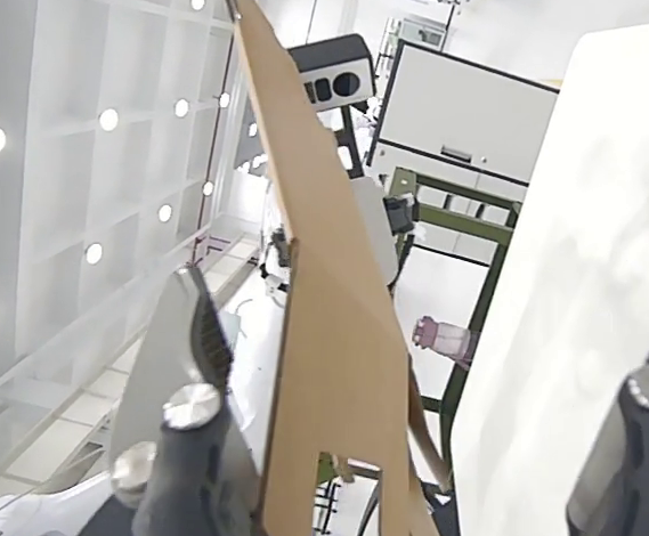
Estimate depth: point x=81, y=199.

I'd say 580.5 centimetres.

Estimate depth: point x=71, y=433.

I'd say 583.1 centimetres.

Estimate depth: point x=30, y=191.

I'd say 527.0 centimetres.

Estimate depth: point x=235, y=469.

I'd say 8.6 centimetres.

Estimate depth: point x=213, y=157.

I'd say 730.3 centimetres.

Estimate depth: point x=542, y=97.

I'd say 150.9 centimetres.

